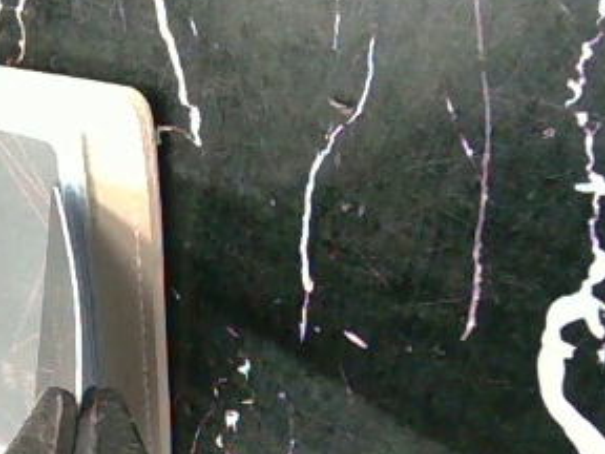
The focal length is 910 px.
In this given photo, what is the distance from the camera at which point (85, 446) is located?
0.357 feet

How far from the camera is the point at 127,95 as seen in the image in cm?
16.0

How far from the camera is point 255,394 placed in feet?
0.57

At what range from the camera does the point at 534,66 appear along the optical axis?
0.423 ft

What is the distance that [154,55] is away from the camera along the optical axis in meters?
0.16

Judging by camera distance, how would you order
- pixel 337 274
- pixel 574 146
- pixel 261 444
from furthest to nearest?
pixel 261 444 > pixel 337 274 > pixel 574 146

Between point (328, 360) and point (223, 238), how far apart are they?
2.8 cm

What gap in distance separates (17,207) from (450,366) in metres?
0.09

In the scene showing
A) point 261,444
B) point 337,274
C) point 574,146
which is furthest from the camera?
point 261,444

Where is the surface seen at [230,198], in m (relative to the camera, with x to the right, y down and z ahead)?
(-0.013, -0.005, 0.161)

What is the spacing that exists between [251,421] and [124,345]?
29 millimetres

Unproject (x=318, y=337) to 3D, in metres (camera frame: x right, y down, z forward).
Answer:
(0.002, 0.019, 0.162)

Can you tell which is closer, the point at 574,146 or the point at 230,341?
the point at 574,146

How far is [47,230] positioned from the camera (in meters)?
0.17

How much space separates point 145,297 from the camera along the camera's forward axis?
0.568ft

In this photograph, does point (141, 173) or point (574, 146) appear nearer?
point (574, 146)

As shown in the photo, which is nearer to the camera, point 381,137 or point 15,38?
point 381,137

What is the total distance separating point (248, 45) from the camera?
14.9cm

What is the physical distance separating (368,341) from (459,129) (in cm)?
4.0

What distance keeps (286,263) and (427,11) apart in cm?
4.9

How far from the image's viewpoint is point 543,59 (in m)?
0.13

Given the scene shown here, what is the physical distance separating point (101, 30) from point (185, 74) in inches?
0.75

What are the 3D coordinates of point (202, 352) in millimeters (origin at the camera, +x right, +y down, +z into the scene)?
(-20, 24, 177)
